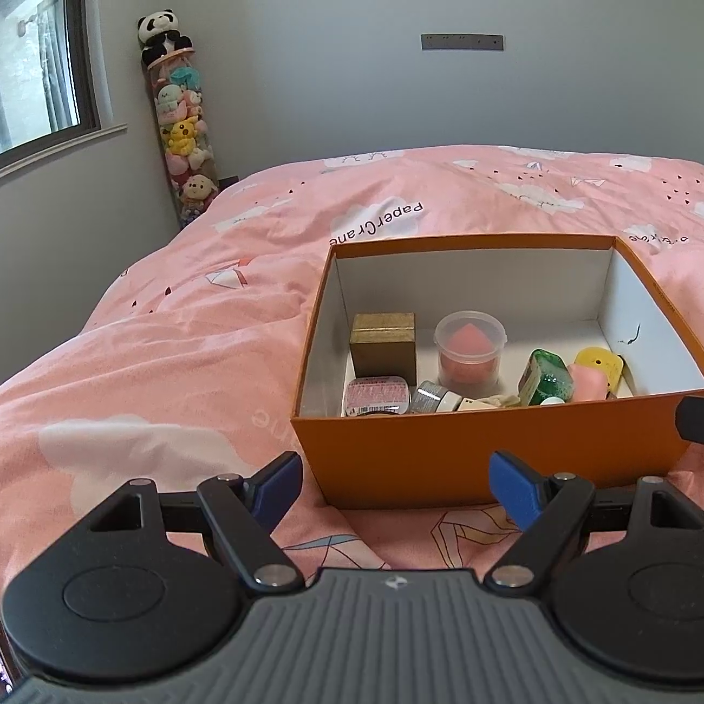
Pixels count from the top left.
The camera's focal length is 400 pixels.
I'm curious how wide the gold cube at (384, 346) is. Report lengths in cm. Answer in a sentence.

The width across the gold cube at (384, 346) works out to 5.9 cm.

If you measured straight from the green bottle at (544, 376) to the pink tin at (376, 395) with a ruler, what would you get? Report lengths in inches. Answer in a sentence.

The real-world distance between the green bottle at (544, 376) and the pink tin at (376, 395) is approximately 5.9 in.

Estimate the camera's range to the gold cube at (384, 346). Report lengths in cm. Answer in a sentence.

The gold cube at (384, 346) has a depth from the camera of 36.3 cm.

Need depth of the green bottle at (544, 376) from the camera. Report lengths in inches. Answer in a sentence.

The estimated depth of the green bottle at (544, 376) from the camera is 12.2 in.

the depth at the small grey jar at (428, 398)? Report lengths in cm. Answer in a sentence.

The camera is separated from the small grey jar at (428, 398) by 33.1 cm.

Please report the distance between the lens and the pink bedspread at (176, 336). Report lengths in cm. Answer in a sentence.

The z-distance from the camera to the pink bedspread at (176, 336) is 36.8 cm.

